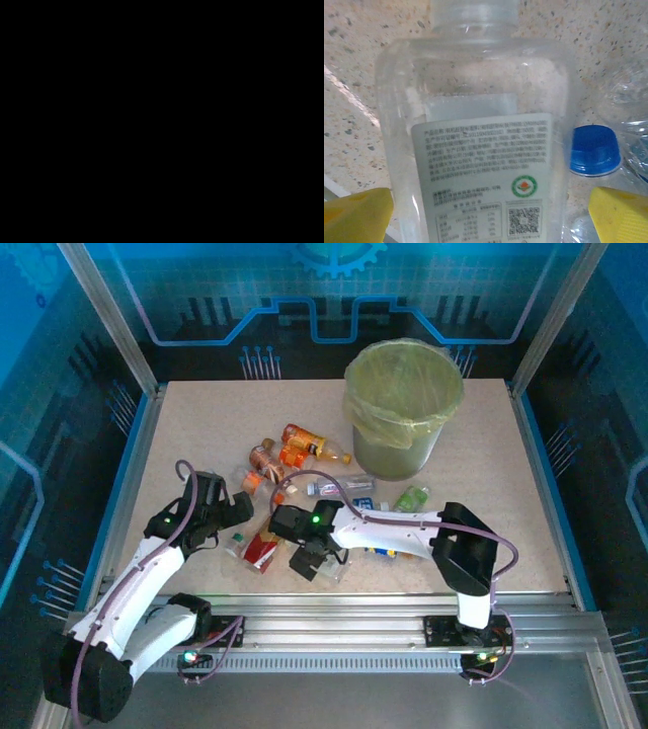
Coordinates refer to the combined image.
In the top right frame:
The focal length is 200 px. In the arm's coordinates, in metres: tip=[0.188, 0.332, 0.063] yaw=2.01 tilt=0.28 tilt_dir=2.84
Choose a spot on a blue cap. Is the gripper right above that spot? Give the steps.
Blue cap: at (595, 150)
Going straight down, the gripper lands at: (475, 153)
Gap right in the picture ≈ 0.058 m
Gap up in the picture ≈ 0.016 m
Picture right, in the arm's axes = (cos(yaw), sin(yaw)) = (cos(2.01), sin(2.01)) = (-0.425, 0.905)
Picture up, in the arm's axes = (-sin(yaw), cos(yaw)) = (-0.905, -0.425)
Move = gap right × picture right + gap up × picture up = 0.058 × (-0.425, 0.905) + 0.016 × (-0.905, -0.425) = (-0.039, 0.046) m
Target = tip + move = (0.188, 0.332) + (-0.039, 0.046) = (0.149, 0.378) m
Length of the move = √((-0.039)² + 0.046²) = 0.060 m
Lined up (within 0.02 m)? 0.060 ≥ 0.02, so no
